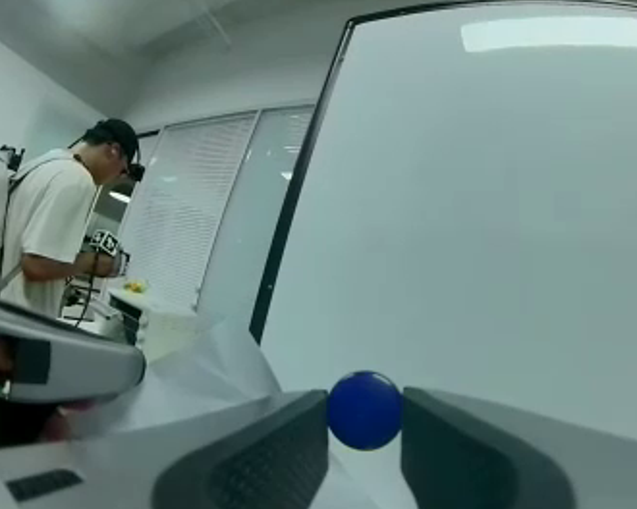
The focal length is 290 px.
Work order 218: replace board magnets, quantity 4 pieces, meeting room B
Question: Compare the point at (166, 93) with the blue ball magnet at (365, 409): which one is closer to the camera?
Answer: the blue ball magnet at (365, 409)

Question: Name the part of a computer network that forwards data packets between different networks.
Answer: A router

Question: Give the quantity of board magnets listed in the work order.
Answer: 4 pieces

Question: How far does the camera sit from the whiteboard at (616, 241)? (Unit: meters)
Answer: 0.172 m

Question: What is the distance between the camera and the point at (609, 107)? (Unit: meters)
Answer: 0.196 m

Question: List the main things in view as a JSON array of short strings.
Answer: ["whiteboard", "blue round object", "gripper jaws", "person in a cap", "window blinds"]

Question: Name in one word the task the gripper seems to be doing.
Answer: Holding

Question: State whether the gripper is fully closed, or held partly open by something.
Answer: Held partly open

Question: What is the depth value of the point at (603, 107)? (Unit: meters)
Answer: 0.199 m

